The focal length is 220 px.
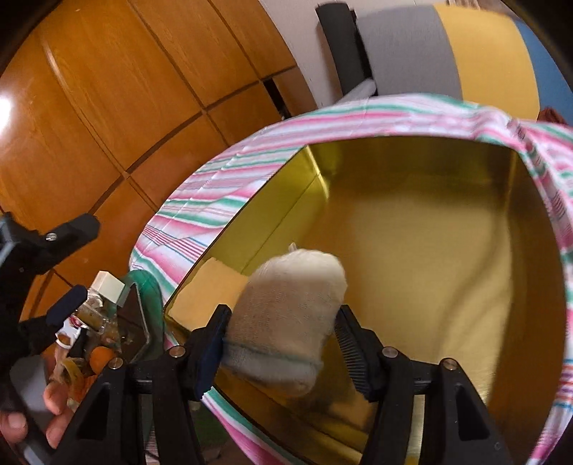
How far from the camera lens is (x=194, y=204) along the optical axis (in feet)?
1.477

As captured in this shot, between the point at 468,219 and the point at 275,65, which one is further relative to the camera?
the point at 275,65

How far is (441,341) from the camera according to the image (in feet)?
0.354

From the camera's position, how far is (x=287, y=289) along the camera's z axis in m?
0.100

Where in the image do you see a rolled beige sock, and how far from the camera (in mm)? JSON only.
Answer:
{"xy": [286, 318], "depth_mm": 93}

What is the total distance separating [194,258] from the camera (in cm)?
30.1

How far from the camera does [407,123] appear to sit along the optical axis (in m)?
0.291

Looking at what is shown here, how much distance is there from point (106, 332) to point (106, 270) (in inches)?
13.33

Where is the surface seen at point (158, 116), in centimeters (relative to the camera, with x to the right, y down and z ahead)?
(-42.0, -45.8, 56.5)

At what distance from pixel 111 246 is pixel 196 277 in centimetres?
58.5

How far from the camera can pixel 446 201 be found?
0.172 m

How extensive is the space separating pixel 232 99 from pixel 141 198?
1.826 ft

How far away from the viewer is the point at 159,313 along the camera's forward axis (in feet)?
0.891

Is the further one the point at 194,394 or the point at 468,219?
the point at 468,219

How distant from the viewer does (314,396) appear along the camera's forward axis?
0.125 m

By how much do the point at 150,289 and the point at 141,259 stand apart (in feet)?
0.426

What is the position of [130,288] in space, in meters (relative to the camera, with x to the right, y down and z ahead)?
(-0.284, 0.073, 0.340)

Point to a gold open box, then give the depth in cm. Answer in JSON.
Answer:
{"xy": [412, 250], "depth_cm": 16.2}

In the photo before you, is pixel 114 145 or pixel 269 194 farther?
pixel 114 145
